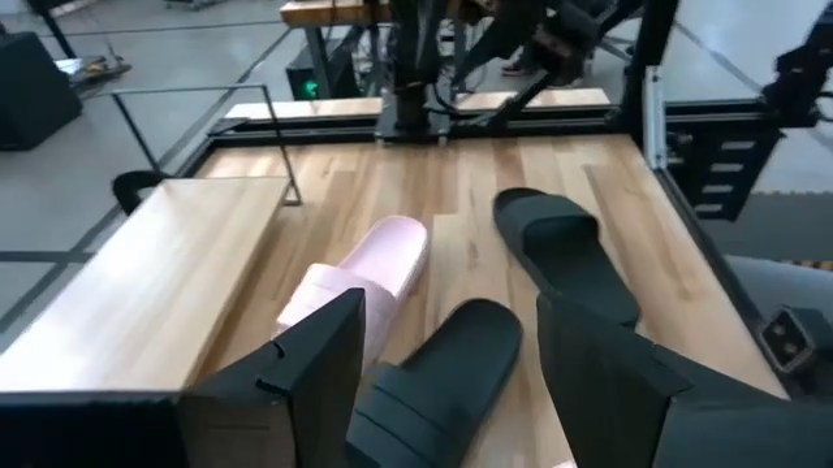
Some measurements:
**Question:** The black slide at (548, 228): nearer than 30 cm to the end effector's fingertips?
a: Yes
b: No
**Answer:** b

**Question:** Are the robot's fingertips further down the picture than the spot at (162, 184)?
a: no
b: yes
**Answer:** b

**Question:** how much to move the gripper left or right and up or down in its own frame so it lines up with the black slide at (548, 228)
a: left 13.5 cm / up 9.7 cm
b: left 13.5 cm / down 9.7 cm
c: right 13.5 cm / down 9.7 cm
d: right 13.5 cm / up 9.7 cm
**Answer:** c

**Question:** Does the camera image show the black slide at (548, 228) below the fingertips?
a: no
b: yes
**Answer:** a

